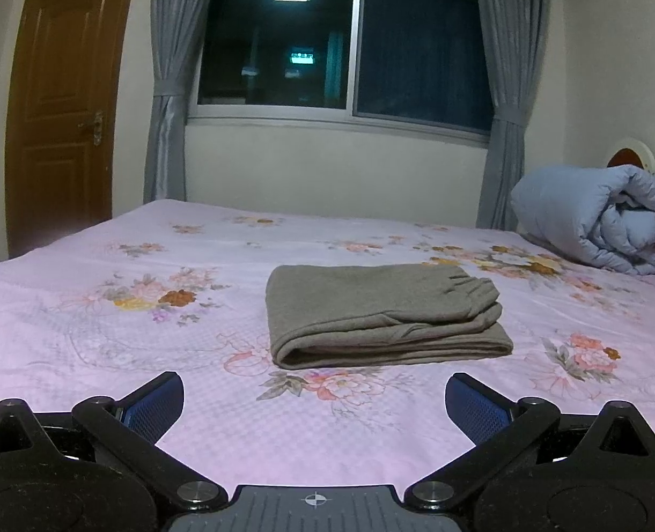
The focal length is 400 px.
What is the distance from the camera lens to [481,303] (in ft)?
1.598

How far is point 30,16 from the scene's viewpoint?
1.638 m

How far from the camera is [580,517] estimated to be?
0.046 m

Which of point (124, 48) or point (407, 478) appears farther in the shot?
point (124, 48)

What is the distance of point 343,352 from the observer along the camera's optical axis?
0.411 meters

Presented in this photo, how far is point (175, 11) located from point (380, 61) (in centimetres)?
109.4

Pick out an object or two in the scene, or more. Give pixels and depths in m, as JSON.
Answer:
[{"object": "pink floral bedsheet", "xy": [48, 338], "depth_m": 0.385}]

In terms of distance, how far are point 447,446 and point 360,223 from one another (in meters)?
1.145

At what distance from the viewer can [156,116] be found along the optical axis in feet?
5.698

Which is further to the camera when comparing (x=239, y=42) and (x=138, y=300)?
(x=239, y=42)

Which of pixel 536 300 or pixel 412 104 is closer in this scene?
pixel 536 300

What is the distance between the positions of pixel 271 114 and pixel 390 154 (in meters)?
0.643

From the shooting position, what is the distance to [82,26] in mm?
1702

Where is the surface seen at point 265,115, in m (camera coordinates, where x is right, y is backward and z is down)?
(-0.316, -1.958, -0.777)

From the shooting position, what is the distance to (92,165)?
6.200ft

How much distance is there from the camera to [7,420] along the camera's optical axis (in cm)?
6.7

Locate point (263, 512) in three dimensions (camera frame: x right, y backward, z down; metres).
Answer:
(-0.010, -0.056, 0.040)

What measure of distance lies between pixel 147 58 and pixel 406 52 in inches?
54.37
